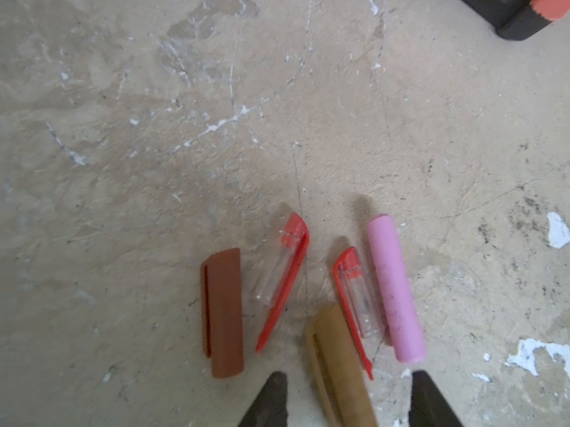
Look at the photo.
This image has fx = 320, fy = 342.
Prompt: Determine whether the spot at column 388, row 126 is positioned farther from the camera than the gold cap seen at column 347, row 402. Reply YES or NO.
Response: YES.

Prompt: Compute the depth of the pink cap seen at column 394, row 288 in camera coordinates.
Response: Approximately 126 millimeters.

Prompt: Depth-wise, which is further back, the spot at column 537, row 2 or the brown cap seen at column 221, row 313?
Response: That's the spot at column 537, row 2.

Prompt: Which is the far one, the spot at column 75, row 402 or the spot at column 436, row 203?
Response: The spot at column 436, row 203.

